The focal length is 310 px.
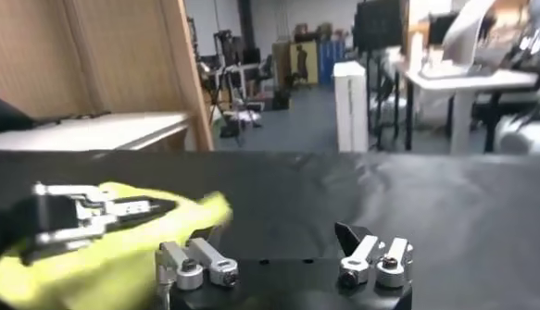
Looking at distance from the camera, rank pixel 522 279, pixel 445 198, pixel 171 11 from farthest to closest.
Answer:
pixel 171 11 → pixel 445 198 → pixel 522 279

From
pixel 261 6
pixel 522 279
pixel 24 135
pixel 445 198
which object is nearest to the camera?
pixel 522 279

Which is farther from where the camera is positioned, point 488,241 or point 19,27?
point 19,27

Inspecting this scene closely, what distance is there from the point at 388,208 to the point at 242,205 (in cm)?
22.3

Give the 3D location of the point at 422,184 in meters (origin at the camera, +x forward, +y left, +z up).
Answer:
(0.538, -0.268, -0.052)

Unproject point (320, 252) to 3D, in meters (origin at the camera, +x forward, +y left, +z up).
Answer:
(0.359, -0.059, -0.115)

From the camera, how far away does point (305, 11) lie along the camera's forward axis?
575.6 centimetres

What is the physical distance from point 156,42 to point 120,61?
8.85 inches

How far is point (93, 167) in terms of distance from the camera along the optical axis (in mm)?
690

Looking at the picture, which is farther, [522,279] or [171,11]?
[171,11]

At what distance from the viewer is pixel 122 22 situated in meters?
1.565

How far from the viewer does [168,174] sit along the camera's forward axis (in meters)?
0.633

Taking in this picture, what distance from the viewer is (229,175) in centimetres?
61.5

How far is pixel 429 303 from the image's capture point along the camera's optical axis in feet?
0.912

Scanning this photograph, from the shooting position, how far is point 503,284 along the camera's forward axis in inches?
11.75

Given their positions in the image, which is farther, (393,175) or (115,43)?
(115,43)

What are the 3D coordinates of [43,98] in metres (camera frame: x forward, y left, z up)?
(1.713, 1.303, 0.324)

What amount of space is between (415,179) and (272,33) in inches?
228.79

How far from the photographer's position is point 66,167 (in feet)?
2.287

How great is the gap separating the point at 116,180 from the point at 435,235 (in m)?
0.568

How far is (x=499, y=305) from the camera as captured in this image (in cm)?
27.3

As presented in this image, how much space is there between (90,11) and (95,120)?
596mm

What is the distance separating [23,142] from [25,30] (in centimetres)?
97.6
